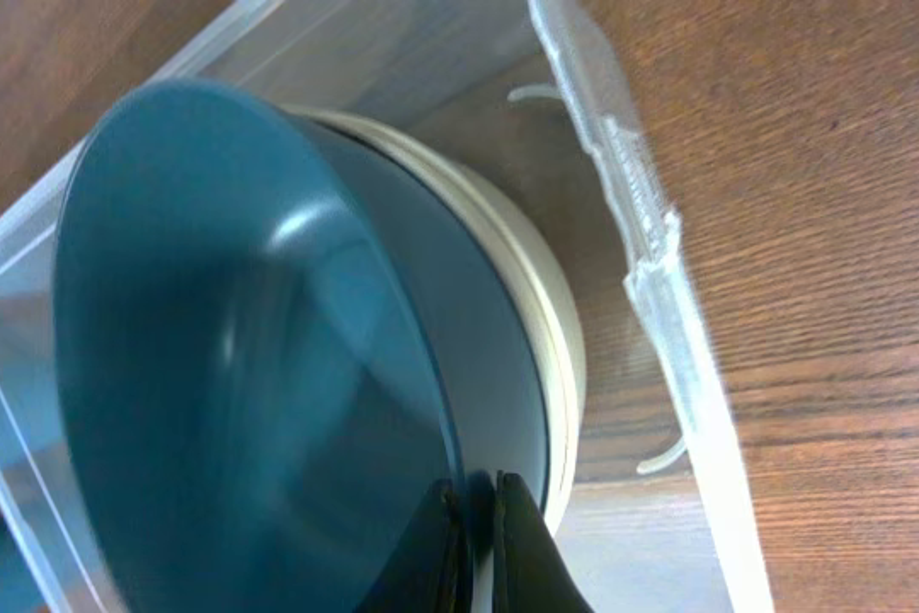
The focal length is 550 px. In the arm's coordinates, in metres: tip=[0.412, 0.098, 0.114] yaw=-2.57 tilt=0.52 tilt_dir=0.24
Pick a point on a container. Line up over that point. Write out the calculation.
Container: at (450, 68)
Going straight down, the gripper lands at: (623, 324)
Offset right in the picture ≈ -0.069 m
Offset up in the picture ≈ 0.089 m
Picture right, in the arm's axes = (cos(yaw), sin(yaw)) = (cos(-2.57), sin(-2.57)) = (-0.841, -0.541)
Picture up, in the arm's axes = (-sin(yaw), cos(yaw)) = (0.541, -0.841)
Move = offset right × picture right + offset up × picture up = -0.069 × (-0.841, -0.541) + 0.089 × (0.541, -0.841) = (0.106, -0.038) m
Target = tip + move = (0.412, 0.098) + (0.106, -0.038) = (0.518, 0.060) m
Distance to move = √(0.106² + (-0.038)²) = 0.113 m
Lined up to begin with (within 0.02 m)? 0.113 ≥ 0.02, so no
